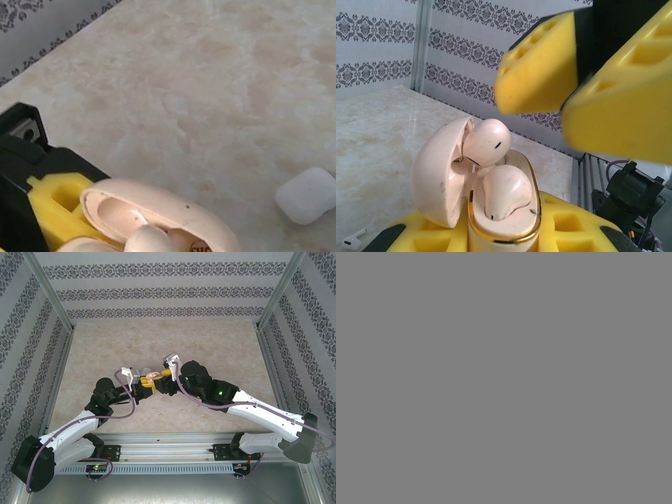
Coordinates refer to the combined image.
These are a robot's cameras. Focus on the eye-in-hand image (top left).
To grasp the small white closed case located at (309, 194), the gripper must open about 60 mm.
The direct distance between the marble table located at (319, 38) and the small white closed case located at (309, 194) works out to 250 mm.
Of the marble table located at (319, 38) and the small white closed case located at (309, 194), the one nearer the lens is the small white closed case.
